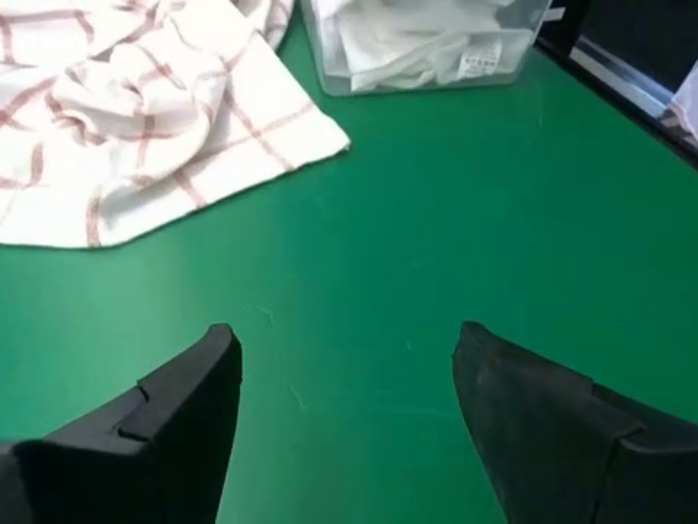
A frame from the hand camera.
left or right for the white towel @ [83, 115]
left
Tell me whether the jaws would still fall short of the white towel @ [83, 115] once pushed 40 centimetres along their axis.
nope
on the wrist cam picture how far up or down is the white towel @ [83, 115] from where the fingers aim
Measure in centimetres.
4.5 centimetres up
